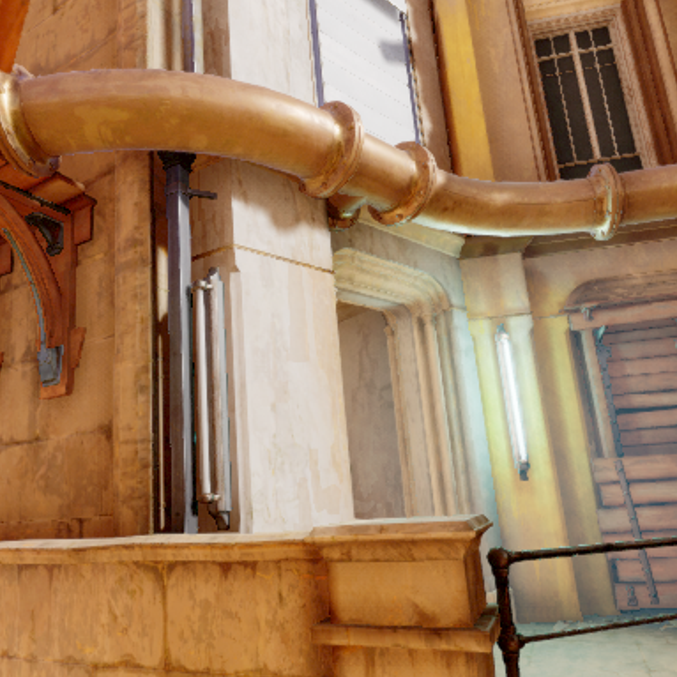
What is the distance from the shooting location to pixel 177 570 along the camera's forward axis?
2.93m

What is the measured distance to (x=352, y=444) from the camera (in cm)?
725

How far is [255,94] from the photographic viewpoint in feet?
13.0

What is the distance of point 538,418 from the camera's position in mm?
6137

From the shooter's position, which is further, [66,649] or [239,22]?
[239,22]

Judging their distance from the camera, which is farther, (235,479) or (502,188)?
(502,188)

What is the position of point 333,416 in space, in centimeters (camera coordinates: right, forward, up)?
(-6, 435, -61)

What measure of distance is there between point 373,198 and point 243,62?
1.58 meters

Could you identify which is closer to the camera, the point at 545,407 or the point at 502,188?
the point at 502,188

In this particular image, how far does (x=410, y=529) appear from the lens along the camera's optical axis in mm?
2408

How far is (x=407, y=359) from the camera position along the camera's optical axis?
6.31m

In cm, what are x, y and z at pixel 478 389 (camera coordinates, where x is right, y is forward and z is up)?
(148, 628, -58)

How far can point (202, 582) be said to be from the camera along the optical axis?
286cm

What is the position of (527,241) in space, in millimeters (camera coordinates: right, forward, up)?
(2066, 6580, 1060)

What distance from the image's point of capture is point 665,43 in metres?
7.46

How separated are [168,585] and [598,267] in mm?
5791

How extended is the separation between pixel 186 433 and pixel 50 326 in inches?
61.7

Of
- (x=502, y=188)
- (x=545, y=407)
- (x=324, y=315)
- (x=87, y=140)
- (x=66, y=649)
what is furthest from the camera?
(x=545, y=407)

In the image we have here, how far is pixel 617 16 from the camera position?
26.1 feet

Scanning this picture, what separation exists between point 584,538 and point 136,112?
5.72 meters

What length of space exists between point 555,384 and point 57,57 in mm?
6003

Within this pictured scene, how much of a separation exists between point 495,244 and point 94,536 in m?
5.08

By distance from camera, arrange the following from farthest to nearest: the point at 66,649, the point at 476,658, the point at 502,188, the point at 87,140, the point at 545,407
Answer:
the point at 545,407
the point at 502,188
the point at 87,140
the point at 66,649
the point at 476,658
